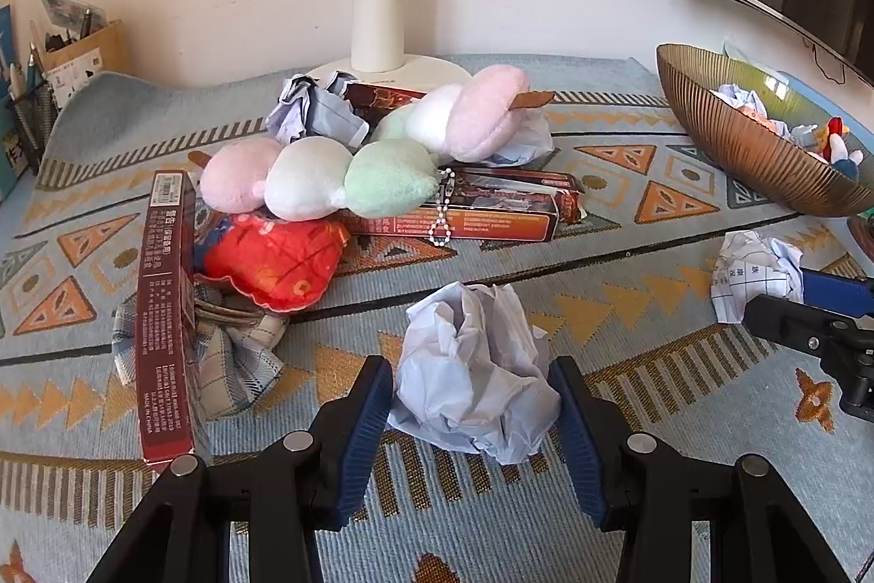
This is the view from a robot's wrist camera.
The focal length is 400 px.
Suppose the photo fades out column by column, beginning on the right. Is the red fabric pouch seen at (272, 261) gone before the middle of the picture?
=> no
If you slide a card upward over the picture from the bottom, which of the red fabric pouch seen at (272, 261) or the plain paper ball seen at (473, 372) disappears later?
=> the red fabric pouch
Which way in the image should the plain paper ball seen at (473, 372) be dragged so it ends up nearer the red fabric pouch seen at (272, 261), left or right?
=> left
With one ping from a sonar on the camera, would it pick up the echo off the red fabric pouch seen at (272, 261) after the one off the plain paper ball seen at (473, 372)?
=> yes
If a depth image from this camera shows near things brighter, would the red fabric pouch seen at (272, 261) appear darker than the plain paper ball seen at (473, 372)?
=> yes
